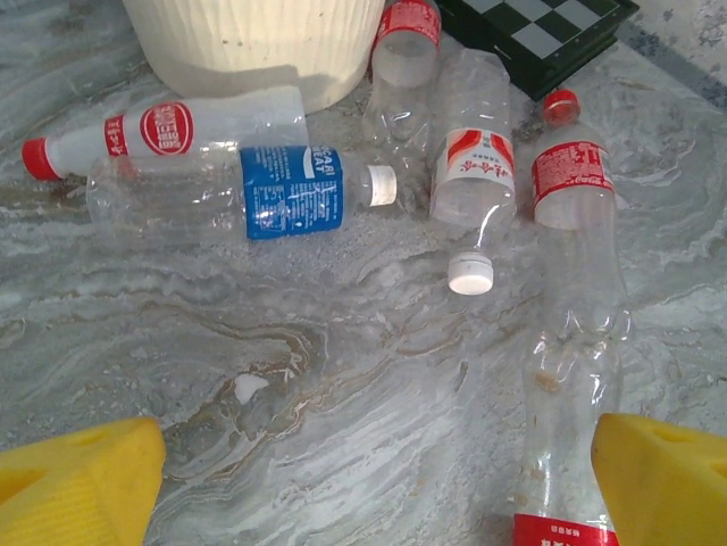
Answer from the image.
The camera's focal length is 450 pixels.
- How wide is the white-capped bottle located at (473, 181) where the fingers would close on it?
- 6.0 cm wide.
- Edge to edge, how wide is the illegible blue label?
- About 6.8 cm across.
- How far is it from the white-capped bottle located at (473, 181) over to the illegible blue label located at (291, 182)?
- 13.0 cm or so.
